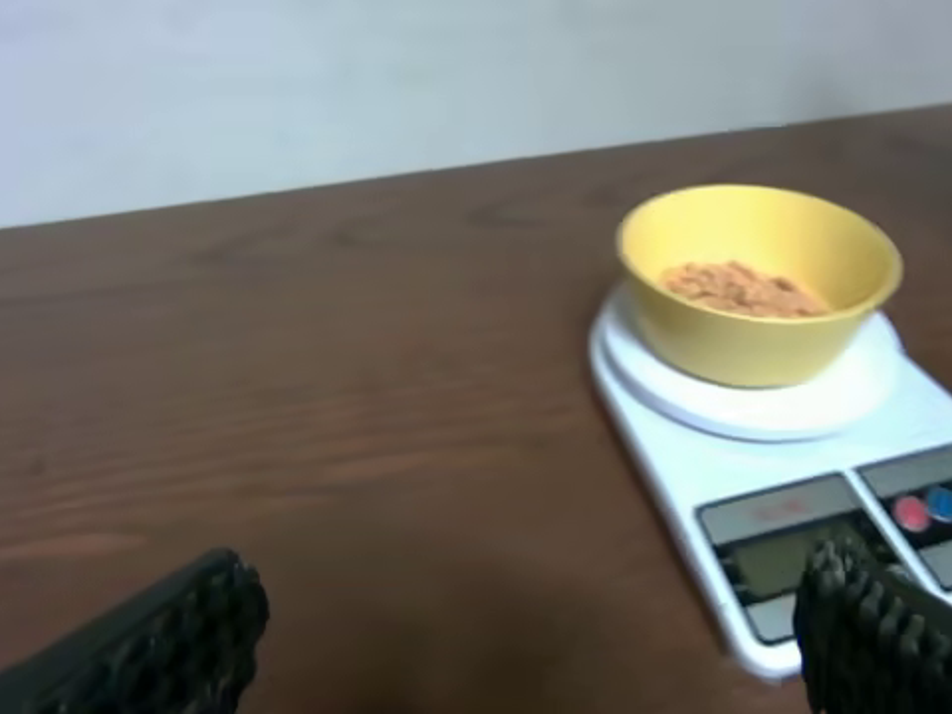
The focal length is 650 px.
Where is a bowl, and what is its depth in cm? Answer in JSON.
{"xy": [760, 280], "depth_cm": 32.5}
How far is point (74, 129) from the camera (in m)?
0.469
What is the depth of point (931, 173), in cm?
56.1
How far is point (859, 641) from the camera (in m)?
0.081
